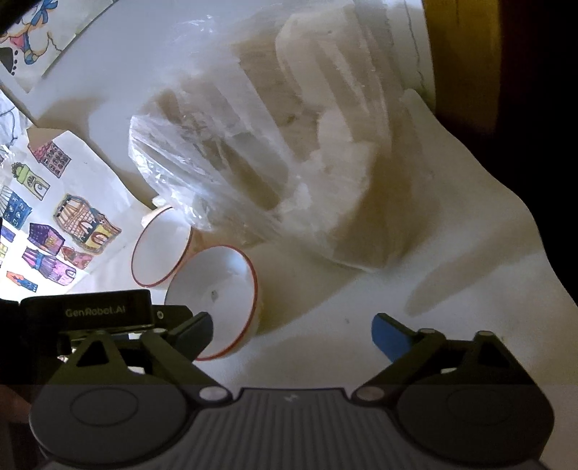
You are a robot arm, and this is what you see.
Query: Say the depth of point <445, 162>.
Result: ~19.5 cm
Query: Check whether the distance from the camera to point <388, 138> exceeds 9.6 cm.
Result: yes
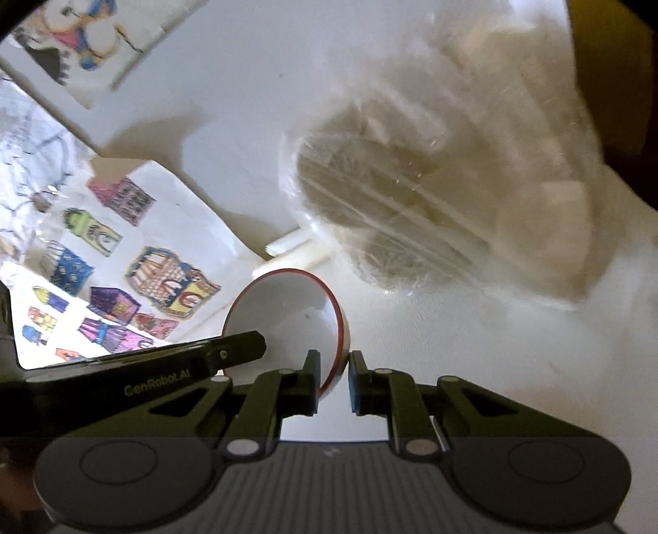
Query: Say the depth of point <241, 31>.
Result: ~15.0 cm
Query: Check whether the distance from the camera to point <550, 154> exceeds 20 cm.
Result: no
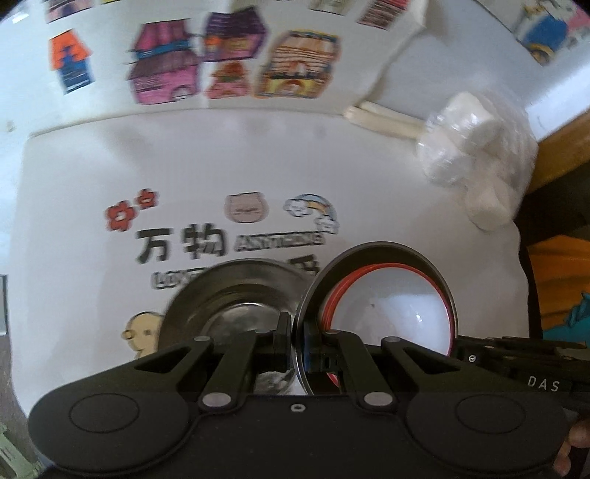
Query: Say the depth of point <357, 309>.
Result: ~16.0 cm
Query: Check whether the distance from the camera to point <213, 219> exceeds 10 cm.
Result: yes
